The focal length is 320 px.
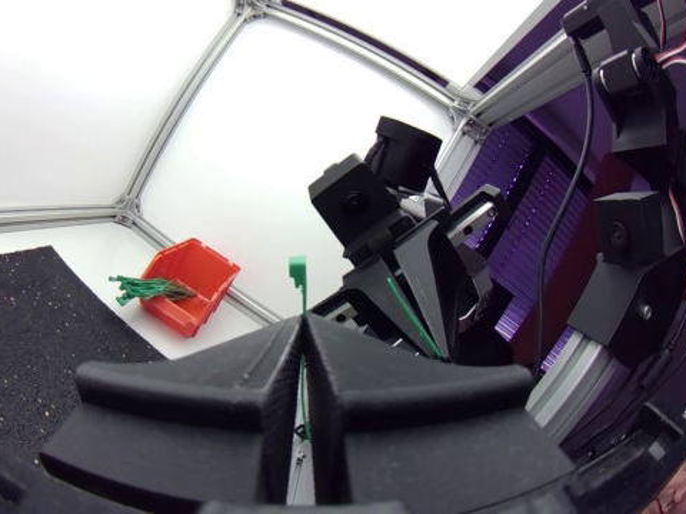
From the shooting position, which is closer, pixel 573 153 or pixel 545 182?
pixel 573 153

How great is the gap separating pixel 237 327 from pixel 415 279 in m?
0.672

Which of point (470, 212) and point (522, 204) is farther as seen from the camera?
point (522, 204)

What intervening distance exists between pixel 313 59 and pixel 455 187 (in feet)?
1.658

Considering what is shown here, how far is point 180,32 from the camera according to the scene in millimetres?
588

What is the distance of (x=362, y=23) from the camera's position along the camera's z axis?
63.5cm

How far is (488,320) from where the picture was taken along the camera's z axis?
6.034ft

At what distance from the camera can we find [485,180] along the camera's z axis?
245.1cm

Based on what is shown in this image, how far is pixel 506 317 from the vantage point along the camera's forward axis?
2.529 m

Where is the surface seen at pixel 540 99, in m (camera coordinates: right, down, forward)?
(0.384, -0.282, 0.475)

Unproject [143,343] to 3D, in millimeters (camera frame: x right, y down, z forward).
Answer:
(-330, 154, 459)

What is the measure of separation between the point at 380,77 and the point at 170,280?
2.423 feet

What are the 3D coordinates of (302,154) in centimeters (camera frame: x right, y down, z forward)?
(-10.2, -26.2, 79.9)

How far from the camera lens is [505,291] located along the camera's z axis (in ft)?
6.065

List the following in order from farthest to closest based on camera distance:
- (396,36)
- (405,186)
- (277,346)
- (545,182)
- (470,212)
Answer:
(545,182)
(396,36)
(405,186)
(470,212)
(277,346)

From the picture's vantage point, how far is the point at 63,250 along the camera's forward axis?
0.493m

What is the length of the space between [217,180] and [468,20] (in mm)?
720

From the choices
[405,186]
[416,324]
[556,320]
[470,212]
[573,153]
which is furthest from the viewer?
[573,153]

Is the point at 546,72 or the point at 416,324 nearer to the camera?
the point at 416,324

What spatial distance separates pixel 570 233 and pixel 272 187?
9.027 feet

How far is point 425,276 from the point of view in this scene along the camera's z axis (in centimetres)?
15.9

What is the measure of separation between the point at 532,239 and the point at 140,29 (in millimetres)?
2859

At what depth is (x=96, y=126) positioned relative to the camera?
53.9 centimetres
